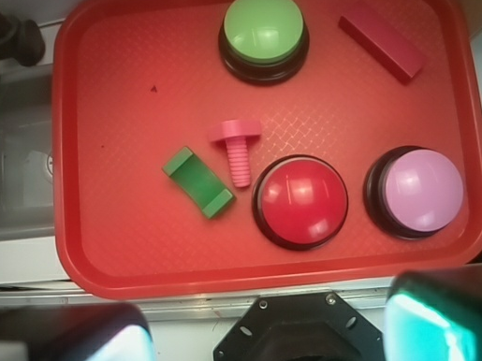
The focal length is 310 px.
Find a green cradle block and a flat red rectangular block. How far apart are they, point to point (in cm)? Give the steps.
Green cradle block: at (200, 180), depth ≈ 28.6 cm
Flat red rectangular block: at (381, 43), depth ≈ 29.5 cm
Gap in the image plane ≈ 22.1 cm
Depth gap = 29.5 − 28.6 = 0.9 cm
Straight-line distance = √(gap in the image plane² + depth gap²) = √(22.1² + 0.9²) = 22.1 cm
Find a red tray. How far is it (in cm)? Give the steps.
Pixel: (110, 105)
Opposite edges: (53, 148), (480, 114)
Span in pixels = √((480 − 53)² + (148 − 114)²) = 428 px
Actual span ≈ 42.0 cm
Distance from the camera = focal length × actual span ÷ span in pixels = 310 × 42.0 ÷ 428 = 30.4 cm
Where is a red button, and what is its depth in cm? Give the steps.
Pixel: (301, 202)
Opposite edges: (300, 155), (300, 250)
Span in pixels = 250 − 155 = 95 px
Actual span ≈ 8.3 cm
Distance from the camera = focal length × actual span ÷ span in pixels = 310 × 8.3 ÷ 95 = 27.1 cm
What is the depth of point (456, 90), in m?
0.301
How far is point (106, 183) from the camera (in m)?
0.300
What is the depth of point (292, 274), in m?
0.280
